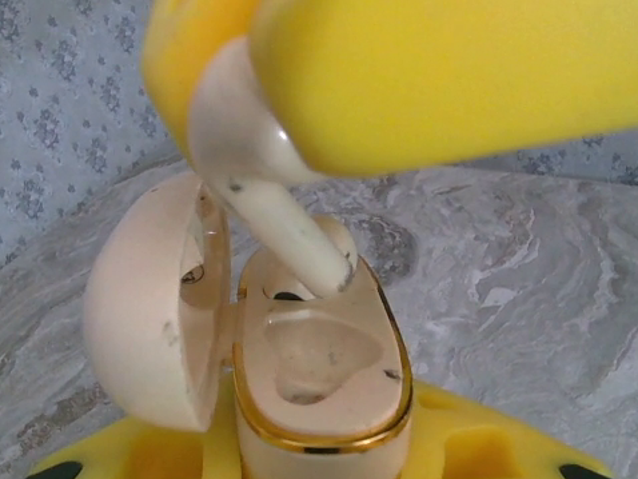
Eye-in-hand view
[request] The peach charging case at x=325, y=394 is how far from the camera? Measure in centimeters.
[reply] about 6.3 centimeters
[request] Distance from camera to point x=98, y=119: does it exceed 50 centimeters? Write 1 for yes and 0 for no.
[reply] 1
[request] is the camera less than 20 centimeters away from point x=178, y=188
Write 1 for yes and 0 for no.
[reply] 1
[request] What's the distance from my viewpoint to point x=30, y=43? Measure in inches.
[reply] about 22.2 inches
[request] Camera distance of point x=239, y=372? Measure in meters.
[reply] about 0.063 meters
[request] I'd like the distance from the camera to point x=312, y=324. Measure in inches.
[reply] about 2.7 inches
